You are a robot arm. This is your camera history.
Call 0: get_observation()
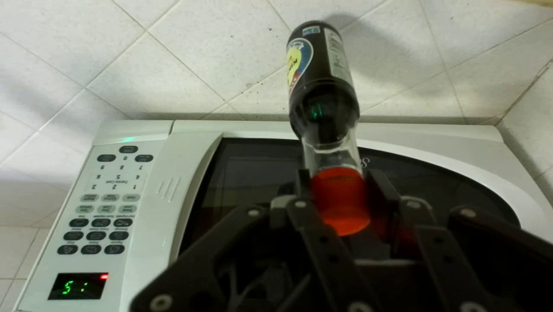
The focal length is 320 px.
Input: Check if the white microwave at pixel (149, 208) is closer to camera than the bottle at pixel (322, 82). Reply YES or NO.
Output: NO
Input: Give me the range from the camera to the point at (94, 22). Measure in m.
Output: 0.294
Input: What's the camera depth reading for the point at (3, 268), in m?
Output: 0.555
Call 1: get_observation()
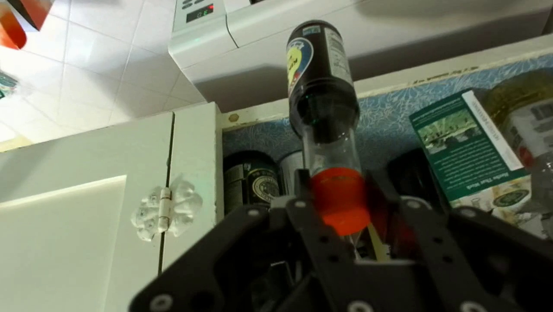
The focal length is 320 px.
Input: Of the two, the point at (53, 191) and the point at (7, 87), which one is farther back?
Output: point at (7, 87)
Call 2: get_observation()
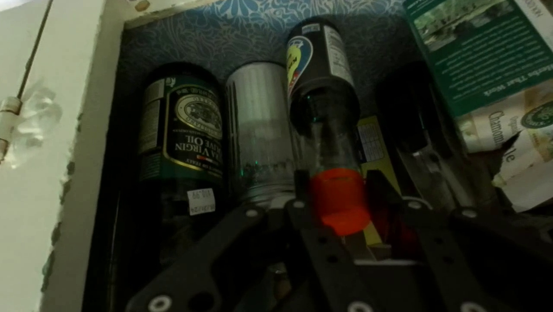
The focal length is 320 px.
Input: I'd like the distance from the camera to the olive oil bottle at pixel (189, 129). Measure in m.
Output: 0.240
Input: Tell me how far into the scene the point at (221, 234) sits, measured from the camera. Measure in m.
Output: 0.107
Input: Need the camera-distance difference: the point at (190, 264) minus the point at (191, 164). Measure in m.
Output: -0.134
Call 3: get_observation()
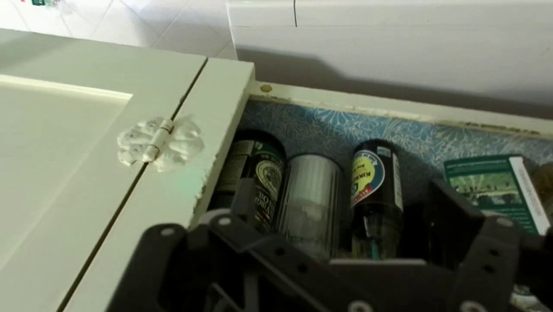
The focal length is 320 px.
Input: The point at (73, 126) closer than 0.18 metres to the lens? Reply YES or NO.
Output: NO
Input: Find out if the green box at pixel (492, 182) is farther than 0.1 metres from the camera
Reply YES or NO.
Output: YES
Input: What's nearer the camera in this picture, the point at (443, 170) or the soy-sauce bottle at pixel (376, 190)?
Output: soy-sauce bottle at pixel (376, 190)
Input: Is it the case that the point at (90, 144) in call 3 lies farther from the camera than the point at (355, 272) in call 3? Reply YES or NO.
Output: YES
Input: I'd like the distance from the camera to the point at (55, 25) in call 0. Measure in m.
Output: 0.296
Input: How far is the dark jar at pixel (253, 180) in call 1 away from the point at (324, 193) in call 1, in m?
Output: 0.202
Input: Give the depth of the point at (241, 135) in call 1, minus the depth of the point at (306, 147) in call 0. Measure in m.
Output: 0.163
